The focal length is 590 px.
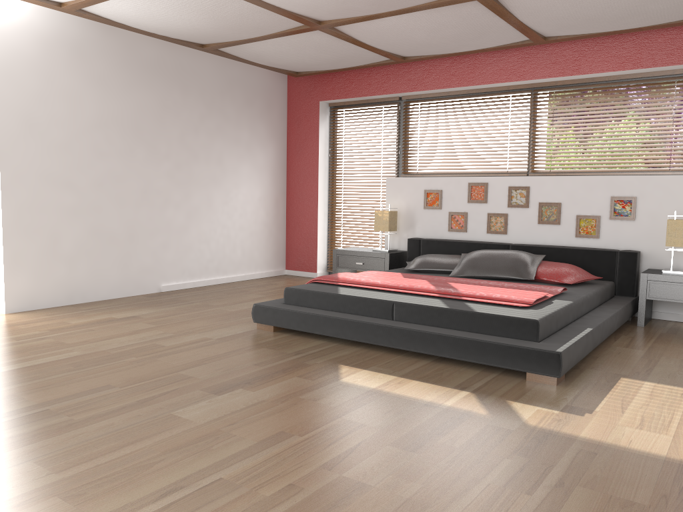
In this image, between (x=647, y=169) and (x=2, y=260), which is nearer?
(x=2, y=260)

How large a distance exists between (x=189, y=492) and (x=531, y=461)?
1224 mm

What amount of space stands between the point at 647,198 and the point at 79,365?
177 inches

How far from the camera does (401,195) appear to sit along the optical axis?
6306mm

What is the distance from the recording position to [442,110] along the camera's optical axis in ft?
20.8

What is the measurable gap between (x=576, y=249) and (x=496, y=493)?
3639 mm

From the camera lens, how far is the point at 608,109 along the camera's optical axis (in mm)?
5396

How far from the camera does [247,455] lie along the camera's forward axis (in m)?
2.20

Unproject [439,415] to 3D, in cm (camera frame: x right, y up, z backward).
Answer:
(44, -71, -264)

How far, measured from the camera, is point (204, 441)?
2.31m

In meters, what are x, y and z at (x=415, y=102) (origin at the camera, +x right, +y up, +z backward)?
(0.80, 1.67, -6.44)

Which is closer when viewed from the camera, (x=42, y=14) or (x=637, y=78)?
(x=42, y=14)

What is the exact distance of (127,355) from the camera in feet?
11.6

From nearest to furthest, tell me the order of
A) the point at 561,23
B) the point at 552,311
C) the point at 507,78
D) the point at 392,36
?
the point at 552,311 < the point at 561,23 < the point at 392,36 < the point at 507,78

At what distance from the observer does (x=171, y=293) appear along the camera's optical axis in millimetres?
5820

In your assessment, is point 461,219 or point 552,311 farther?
point 461,219

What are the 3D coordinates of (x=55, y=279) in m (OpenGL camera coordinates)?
(-2.42, -0.19, -5.00)

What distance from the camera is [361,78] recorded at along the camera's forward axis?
662cm

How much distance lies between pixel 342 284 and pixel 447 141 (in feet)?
8.79

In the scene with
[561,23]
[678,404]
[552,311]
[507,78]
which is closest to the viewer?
[678,404]

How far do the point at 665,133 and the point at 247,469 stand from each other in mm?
4693

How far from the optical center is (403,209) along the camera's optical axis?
20.7ft

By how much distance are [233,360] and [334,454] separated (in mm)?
1403
